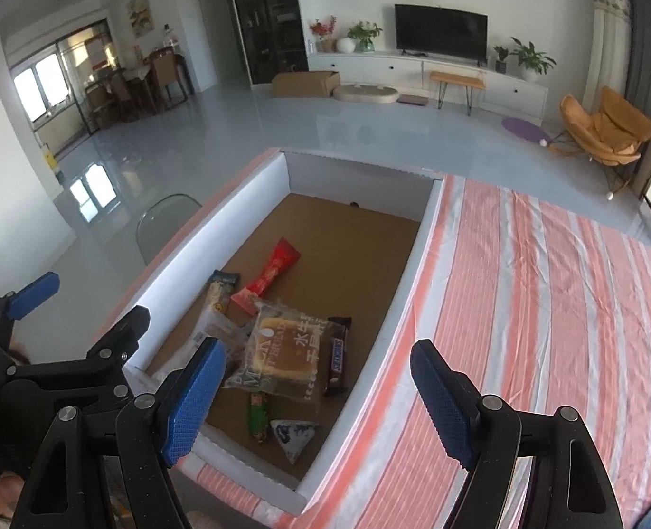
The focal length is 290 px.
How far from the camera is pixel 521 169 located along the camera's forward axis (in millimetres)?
1474

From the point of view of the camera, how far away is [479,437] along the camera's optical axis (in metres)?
0.07

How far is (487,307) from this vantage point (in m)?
0.37

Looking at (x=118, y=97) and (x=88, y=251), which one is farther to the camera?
(x=118, y=97)

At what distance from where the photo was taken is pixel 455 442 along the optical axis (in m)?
0.07

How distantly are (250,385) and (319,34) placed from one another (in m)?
3.17

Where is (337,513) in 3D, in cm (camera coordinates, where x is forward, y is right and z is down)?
(22.2, 1.6, 25.8)

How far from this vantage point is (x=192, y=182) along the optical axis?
5.796 ft

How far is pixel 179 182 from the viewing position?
5.894ft

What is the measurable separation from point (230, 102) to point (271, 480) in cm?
340.3

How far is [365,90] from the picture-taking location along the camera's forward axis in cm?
234.4

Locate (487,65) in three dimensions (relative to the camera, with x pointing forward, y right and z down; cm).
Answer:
(189.9, 149.6, -179.3)

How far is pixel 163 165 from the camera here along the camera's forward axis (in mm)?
2021

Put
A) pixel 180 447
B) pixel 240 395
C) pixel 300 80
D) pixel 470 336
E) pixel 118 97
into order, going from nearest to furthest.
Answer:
pixel 180 447 < pixel 240 395 < pixel 470 336 < pixel 300 80 < pixel 118 97

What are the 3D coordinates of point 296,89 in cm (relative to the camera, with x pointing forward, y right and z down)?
(247.8, -26.8, -170.7)

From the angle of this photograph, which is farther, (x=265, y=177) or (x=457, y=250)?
(x=265, y=177)

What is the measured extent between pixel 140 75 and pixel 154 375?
3.92 metres

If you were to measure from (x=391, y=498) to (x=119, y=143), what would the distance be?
3860 millimetres

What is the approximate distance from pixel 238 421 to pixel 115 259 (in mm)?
1577

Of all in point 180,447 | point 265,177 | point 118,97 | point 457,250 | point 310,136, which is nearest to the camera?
point 180,447

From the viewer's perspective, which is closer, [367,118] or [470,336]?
[470,336]

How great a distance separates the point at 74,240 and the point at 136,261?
2.657 feet

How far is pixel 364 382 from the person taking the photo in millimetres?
242
